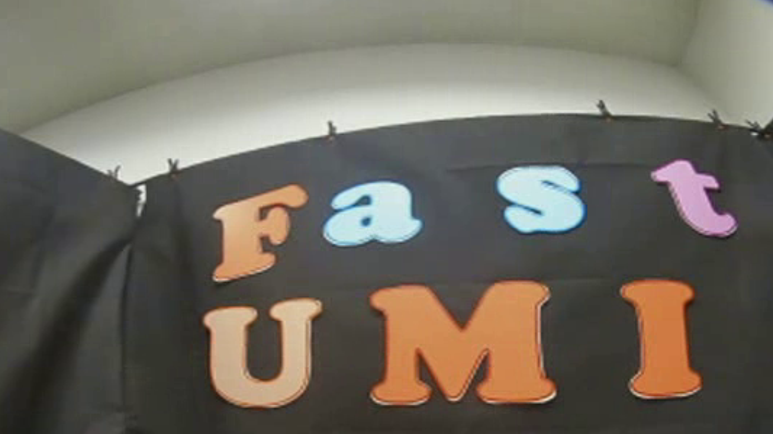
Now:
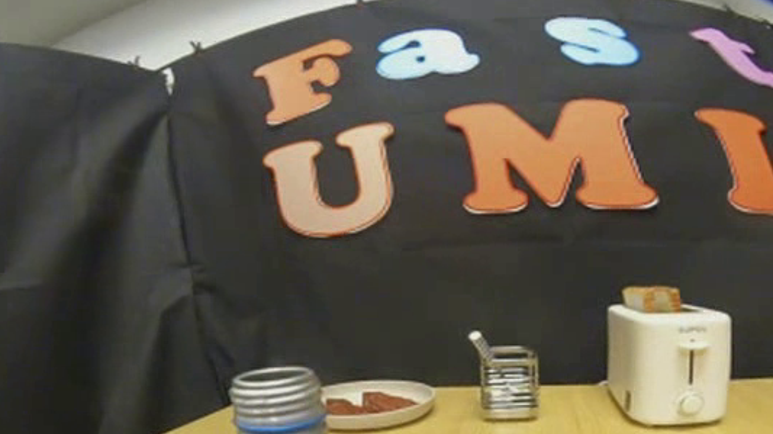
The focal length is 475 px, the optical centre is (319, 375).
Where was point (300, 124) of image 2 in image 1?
[243, 285]
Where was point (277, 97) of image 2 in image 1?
[228, 250]
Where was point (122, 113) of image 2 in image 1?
[89, 237]
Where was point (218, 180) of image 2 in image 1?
[162, 326]
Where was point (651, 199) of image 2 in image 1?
[549, 393]
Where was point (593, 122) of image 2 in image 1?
[511, 309]
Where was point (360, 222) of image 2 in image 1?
[278, 399]
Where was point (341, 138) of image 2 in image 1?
[275, 310]
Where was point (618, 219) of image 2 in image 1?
[513, 413]
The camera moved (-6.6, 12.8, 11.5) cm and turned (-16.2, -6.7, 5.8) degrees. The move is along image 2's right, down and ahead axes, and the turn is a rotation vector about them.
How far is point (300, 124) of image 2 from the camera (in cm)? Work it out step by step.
Match in image 1: (243, 285)
Lens distortion: too large to triangulate
Depth by eye ~ 102.3 cm
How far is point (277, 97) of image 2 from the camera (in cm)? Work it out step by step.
Match in image 1: (228, 250)
Lens distortion: too large to triangulate
Depth by eye ~ 103.0 cm
